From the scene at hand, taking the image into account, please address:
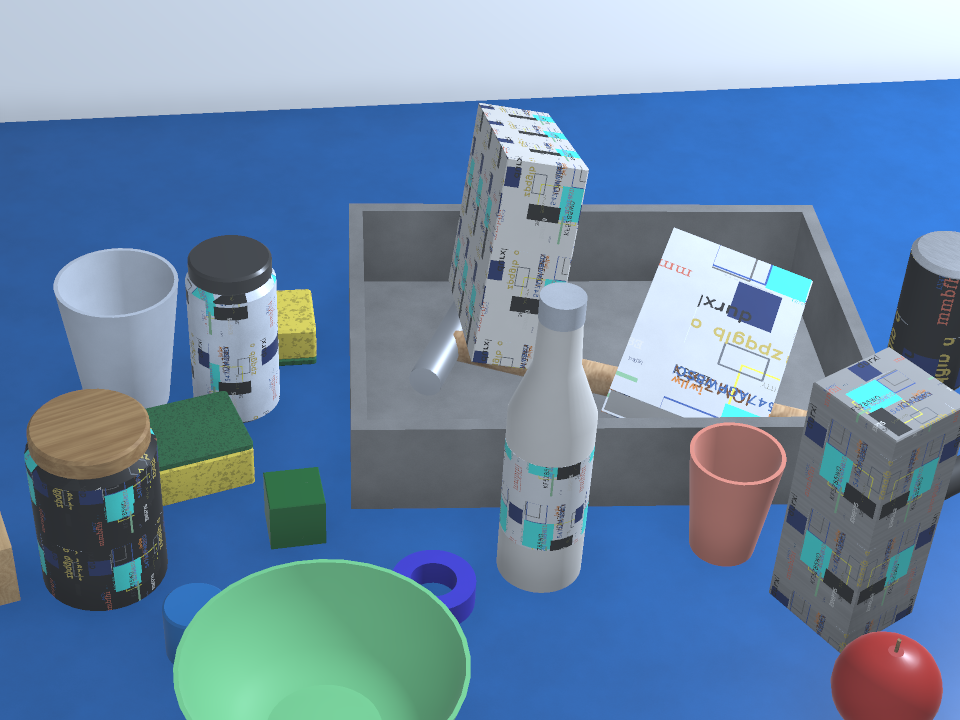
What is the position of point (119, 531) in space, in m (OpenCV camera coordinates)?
(-0.234, 0.111, 1.080)

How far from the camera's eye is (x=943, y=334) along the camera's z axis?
1315mm

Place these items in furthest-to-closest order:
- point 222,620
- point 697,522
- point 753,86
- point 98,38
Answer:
1. point 753,86
2. point 98,38
3. point 697,522
4. point 222,620

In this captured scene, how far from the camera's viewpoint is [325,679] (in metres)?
1.079

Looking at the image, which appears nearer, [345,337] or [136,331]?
[136,331]

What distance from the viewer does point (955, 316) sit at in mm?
1304

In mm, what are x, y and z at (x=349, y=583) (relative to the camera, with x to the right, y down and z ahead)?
(-85, 146, 1084)

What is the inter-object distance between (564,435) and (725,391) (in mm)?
236

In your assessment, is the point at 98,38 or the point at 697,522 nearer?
the point at 697,522

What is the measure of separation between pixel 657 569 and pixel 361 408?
240mm

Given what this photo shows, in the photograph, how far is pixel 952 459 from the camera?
1.070 m

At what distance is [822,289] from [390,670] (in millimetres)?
520

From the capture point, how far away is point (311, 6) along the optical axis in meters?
1.623

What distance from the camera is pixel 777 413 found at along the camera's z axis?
4.217 ft

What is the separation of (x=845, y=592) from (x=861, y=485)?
0.291 ft

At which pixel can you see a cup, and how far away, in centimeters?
(124, 339), 122.3 centimeters

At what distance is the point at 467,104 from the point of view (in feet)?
5.617

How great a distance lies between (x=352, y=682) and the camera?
3.534ft

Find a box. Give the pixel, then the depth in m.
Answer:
(513, 230), 1.187 m
